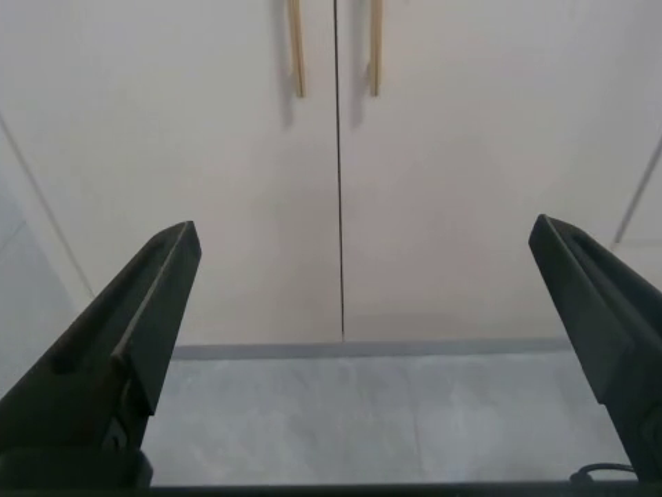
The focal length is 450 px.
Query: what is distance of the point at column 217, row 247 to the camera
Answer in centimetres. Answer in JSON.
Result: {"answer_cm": 66.9}
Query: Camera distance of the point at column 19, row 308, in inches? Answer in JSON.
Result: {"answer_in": 24.2}
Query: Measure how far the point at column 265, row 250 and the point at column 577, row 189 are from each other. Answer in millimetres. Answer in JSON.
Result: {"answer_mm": 455}
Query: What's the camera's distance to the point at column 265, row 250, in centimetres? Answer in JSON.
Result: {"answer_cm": 67.5}
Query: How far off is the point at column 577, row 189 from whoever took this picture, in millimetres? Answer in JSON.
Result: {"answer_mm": 613}
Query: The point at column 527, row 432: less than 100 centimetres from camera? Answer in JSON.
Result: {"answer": true}
